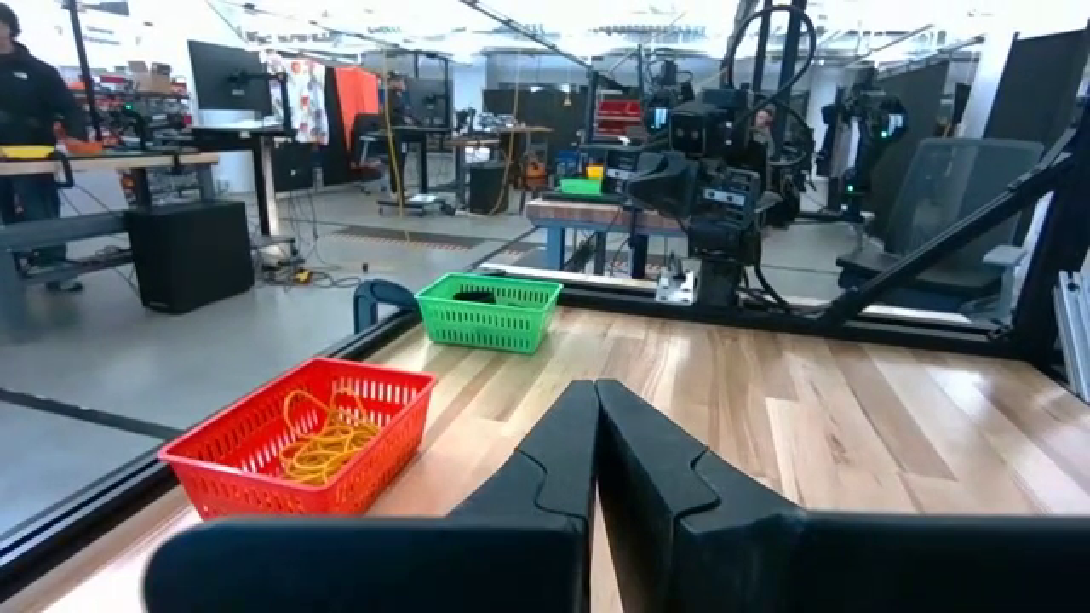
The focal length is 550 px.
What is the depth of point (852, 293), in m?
0.694
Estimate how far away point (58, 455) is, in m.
1.848
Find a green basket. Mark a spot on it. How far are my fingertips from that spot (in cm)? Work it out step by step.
Where the fingertips would meet: at (599, 408), depth: about 11.0 cm
Green basket: at (504, 326), depth: about 60.7 cm
Forward = object depth - fingertip depth = 60.7 - 11.0 = 49.7 cm
Right of the fingertips: about -5.8 cm
Down from the fingertips: about -0.3 cm
Straight-line distance = sqrt(forward^2 + right^2 + down^2) = sqrt(49.7^2 + (-5.8)^2 + (-0.3)^2) = 50.0 cm
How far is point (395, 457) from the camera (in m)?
0.385
